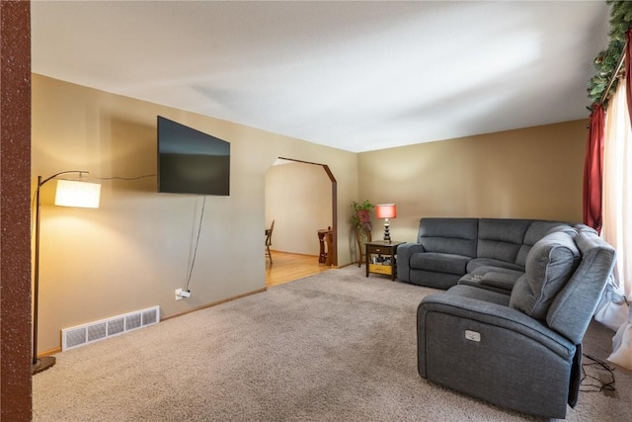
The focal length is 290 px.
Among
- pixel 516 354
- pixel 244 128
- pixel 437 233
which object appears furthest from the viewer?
pixel 437 233

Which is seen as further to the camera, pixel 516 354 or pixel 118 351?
pixel 118 351

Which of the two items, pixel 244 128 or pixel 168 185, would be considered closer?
pixel 168 185

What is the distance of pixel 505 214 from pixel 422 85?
9.69 ft

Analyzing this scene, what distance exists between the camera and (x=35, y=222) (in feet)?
7.72

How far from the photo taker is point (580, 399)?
1.84 meters

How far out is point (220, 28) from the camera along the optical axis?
1.90 metres

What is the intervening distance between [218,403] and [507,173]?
4861 mm

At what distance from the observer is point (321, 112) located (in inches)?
140

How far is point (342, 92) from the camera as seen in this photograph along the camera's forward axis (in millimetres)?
2941

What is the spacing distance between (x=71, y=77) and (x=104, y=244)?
4.98 feet

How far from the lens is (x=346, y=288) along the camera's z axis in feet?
14.1

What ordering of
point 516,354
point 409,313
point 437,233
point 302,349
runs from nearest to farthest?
point 516,354 < point 302,349 < point 409,313 < point 437,233

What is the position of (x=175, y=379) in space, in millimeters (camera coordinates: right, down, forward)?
(-1010, 1212, 2070)

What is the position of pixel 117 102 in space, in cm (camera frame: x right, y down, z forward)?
(-199, -109, 288)

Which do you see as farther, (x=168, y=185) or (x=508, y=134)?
(x=508, y=134)

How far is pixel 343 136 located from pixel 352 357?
11.4 ft

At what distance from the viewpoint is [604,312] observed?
2.86 meters

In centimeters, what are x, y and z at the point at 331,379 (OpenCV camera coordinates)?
(11, 120, 204)

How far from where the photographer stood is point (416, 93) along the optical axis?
2975mm

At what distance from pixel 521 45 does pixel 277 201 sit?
6602 mm

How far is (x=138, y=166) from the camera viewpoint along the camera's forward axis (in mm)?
3023

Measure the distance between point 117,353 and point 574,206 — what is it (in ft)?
18.6
